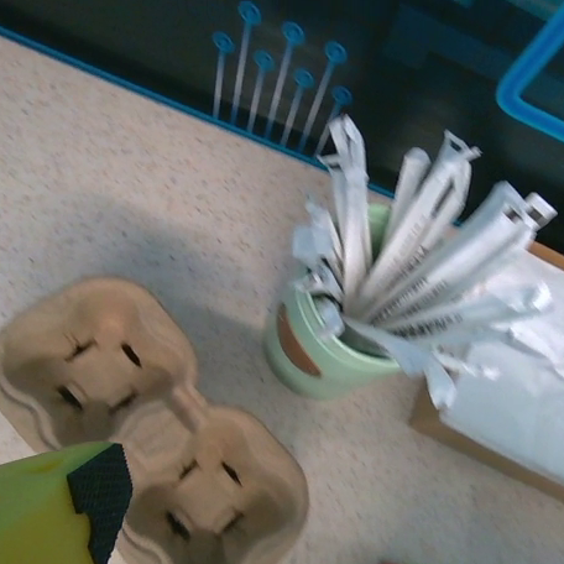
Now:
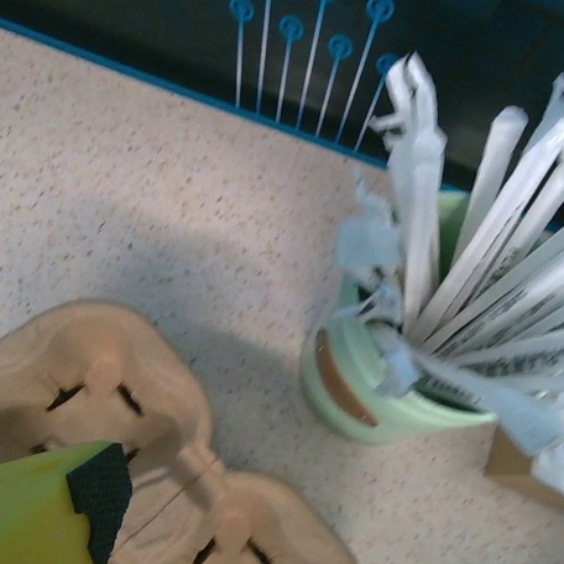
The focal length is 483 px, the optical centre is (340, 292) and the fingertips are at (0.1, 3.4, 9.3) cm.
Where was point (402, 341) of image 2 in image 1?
[341, 311]
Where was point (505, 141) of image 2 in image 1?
[412, 172]
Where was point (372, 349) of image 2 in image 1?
[317, 315]
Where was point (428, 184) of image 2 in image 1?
[358, 203]
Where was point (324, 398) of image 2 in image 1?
[282, 359]
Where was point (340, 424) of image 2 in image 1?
[294, 380]
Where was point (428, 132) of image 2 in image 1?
[359, 168]
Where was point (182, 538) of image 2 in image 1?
[175, 450]
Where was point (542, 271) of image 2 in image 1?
[437, 264]
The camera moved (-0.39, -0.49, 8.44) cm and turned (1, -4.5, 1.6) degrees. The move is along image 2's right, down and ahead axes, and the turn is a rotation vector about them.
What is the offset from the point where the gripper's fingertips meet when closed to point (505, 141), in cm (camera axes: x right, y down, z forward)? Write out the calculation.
Match in image 1: (412, 172)
Lens distortion: small
With the camera's turn undone = (412, 172) rotated by (-1, 4.5, -1.6) degrees = (448, 177)
Disparity in x = 448 − 505 = -57 px
Pixels from centre = 448 − 340 = 108 px
Depth = (focal length × move right − pixels from centre × move ahead) ÷ disparity = (483 × (-0.39) − 108 × 8.44) ÷ (-57) = (-188.37 − 911.52) ÷ (-57) = -1099.89 ÷ (-57) = 19.3 cm
Right of the camera = (x − centre x) × depth ÷ focal length = (505 − 340) × 19.3 ÷ 483 = 6.6 cm
Down from the camera = (y − centre y) × depth ÷ focal length = (141 − 292) × 19.3 ÷ 483 = -6.0 cm
Offset = (right, down, depth) − fingertips = (6.6, -6.0, 19.3) − (0.1, 3.4, 9.3) = (6.5, -9.4, 10.0) cm
Would closing now pinch that exact spot? no
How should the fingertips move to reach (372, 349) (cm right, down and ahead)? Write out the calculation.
Match in image 1: (317, 315)
Lens distortion: small
With the camera's turn undone = (317, 315) rotated by (-1, 4.5, -1.6) degrees = (356, 324)
Disparity in y = 324 − 349 = -25 px
Pixels from centre = 324 − 292 = 32 px
Depth = (focal length × move down − pixels from centre × move ahead) ÷ disparity = (483 × (-0.49) − 32 × 8.44) ÷ (-25) = (-236.67 − 270.08) ÷ (-25) = -506.75 ÷ (-25) = 20.3 cm
Right of the camera = (x − centre x) × depth ÷ focal length = (372 − 340) × 20.3 ÷ 483 = 1.3 cm
Down from the camera = (y − centre y) × depth ÷ focal length = (349 − 292) × 20.3 ÷ 483 = 2.4 cm
Offset = (right, down, depth) − fingertips = (1.3, 2.4, 20.3) − (0.1, 3.4, 9.3) = (1.2, -1.0, 11.0) cm
Would closing now pinch that exact spot? no
